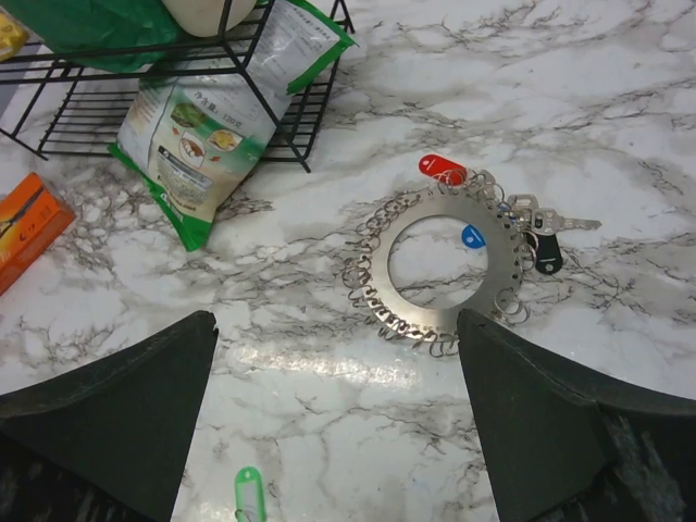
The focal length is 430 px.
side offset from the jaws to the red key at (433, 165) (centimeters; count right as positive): 8.7
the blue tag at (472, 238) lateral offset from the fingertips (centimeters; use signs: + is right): 11.3
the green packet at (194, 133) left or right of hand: left
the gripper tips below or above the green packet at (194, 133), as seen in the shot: below
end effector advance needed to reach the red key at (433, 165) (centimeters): 25.2
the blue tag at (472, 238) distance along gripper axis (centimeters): 17.3
